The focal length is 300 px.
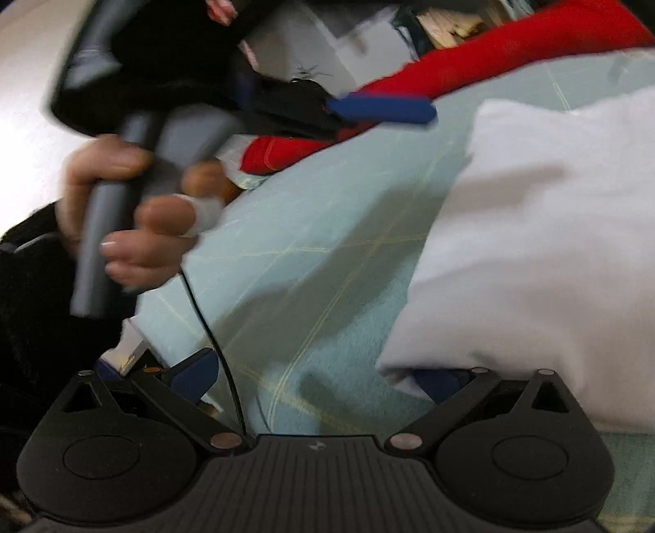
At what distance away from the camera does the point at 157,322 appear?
45.0 centimetres

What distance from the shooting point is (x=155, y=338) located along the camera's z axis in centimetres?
39.5

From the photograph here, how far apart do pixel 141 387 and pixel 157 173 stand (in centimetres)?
10.3

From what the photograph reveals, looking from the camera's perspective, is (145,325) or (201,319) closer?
(201,319)

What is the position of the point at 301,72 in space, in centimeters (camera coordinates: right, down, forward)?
(-15.4, -168.5, 202.7)

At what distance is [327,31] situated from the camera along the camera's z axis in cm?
204.5

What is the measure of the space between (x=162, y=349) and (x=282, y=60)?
2.381 meters

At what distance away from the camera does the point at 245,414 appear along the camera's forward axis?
0.185 metres

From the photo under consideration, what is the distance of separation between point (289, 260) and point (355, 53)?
2.614 meters

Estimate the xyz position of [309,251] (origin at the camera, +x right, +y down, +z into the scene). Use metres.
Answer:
(-0.013, -0.035, 0.354)

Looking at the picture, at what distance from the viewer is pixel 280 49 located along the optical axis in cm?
187.1

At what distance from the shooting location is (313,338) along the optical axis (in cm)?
22.0

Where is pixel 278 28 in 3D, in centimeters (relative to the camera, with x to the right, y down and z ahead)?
(-34.2, -207.9, 183.0)

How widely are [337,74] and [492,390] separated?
290.5 cm

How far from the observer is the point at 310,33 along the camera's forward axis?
80.16 inches

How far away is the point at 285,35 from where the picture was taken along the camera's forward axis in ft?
6.159

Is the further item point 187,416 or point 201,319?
point 201,319

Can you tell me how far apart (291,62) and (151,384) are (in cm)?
259.2

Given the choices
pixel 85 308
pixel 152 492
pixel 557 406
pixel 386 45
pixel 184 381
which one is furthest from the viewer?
pixel 386 45

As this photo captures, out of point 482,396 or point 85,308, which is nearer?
point 482,396

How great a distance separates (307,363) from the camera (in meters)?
0.202

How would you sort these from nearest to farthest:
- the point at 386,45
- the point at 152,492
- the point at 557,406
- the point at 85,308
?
the point at 152,492, the point at 557,406, the point at 85,308, the point at 386,45

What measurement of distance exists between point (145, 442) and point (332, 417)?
0.386ft
